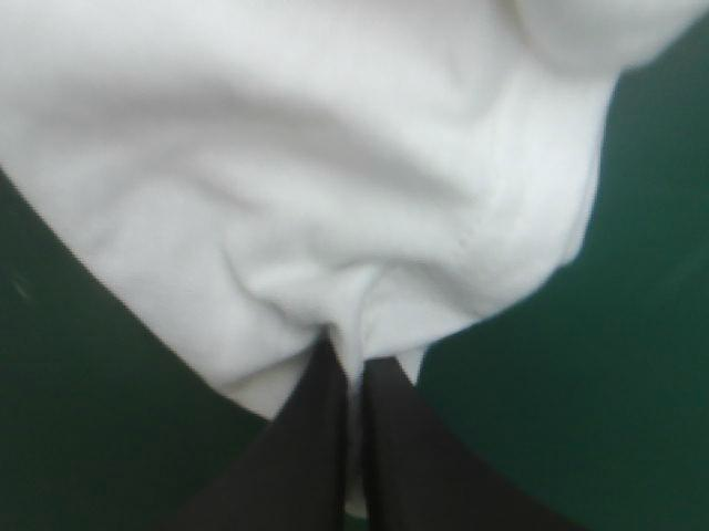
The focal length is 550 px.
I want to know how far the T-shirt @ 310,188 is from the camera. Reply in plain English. Estimated at 4.0 in.
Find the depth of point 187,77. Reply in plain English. Around 3.6 in.
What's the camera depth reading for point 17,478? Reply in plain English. The camera is 5.2 in from point 17,478.
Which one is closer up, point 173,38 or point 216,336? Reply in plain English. The closer one is point 173,38.
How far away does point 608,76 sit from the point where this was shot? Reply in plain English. 3.9 in, roughly.
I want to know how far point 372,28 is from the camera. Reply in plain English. Somewhere near 3.6 in.
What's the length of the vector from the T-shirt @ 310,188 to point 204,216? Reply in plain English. They're about 0.9 in apart.
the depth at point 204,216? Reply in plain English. 4.2 in from the camera.
